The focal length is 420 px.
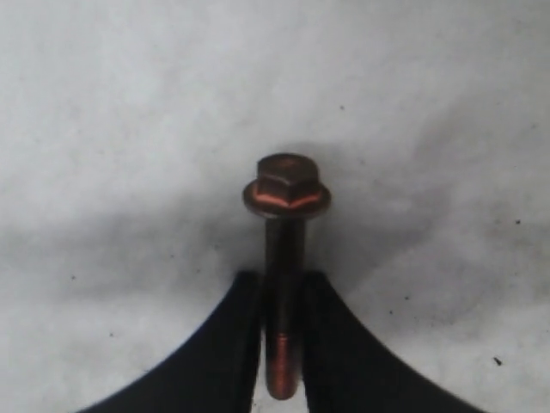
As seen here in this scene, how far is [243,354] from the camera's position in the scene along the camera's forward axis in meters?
0.077

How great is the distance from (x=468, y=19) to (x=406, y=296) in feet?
0.225

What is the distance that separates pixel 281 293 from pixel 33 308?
2.71 inches

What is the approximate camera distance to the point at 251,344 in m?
0.092

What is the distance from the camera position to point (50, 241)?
0.108 meters

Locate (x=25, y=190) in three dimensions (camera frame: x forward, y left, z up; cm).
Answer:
(10.3, 6.0, -0.1)

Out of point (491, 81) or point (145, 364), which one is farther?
point (145, 364)

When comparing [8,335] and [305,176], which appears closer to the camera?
[305,176]

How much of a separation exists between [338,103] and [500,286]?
0.216 feet

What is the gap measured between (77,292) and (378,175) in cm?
8.4

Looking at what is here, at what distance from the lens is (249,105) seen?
0.095m

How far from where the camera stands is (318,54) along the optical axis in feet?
0.298

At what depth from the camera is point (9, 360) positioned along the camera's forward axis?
123mm

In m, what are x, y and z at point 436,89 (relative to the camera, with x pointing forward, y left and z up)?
(0.093, -0.035, 0.022)

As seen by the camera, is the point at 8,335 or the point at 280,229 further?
the point at 8,335

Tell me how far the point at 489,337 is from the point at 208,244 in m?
0.082

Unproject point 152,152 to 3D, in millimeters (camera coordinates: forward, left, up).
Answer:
(99, 29, 8)

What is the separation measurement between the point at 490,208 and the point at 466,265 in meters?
0.016

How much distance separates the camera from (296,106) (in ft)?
0.312

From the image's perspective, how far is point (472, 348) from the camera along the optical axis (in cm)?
12.0

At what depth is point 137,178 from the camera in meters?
0.102
